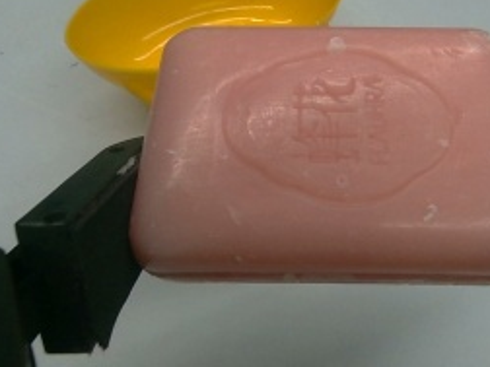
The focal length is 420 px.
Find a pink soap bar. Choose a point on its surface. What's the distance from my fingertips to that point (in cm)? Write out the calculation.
Where the fingertips would meet: pixel (327, 162), depth ≈ 11.4 cm
Pink soap bar: pixel (339, 167), depth ≈ 7.4 cm
Forward = object depth - fingertip depth = 7.4 - 11.4 = -4.0 cm
Right of the fingertips ≈ -0.1 cm
Down from the fingertips ≈ -0.2 cm
Total distance = sqrt(forward^2 + right^2 + down^2) = sqrt((-4.0)^2 + (-0.1)^2 + (-0.2)^2) = 4.0 cm
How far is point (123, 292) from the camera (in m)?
0.074
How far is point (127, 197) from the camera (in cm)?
7.5
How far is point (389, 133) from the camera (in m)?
0.077
